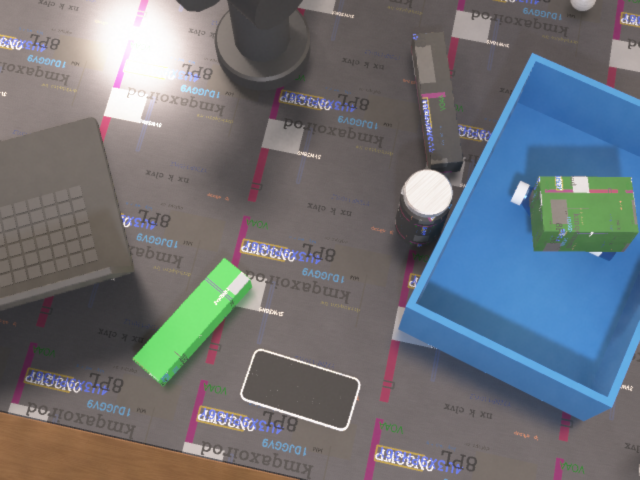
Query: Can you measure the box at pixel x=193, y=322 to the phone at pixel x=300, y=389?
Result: Approx. 16cm.
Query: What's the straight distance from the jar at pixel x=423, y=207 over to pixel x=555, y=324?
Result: Approx. 25cm.
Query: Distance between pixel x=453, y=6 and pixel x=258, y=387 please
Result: Approx. 63cm.
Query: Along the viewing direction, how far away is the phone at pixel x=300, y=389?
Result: Approx. 117cm.
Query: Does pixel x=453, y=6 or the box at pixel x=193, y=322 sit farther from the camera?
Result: Pixel x=453, y=6.
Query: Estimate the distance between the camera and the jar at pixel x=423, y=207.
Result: Approx. 112cm.
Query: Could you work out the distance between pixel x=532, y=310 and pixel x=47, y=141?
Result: Approx. 70cm.
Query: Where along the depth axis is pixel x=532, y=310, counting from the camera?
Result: Approx. 120cm.
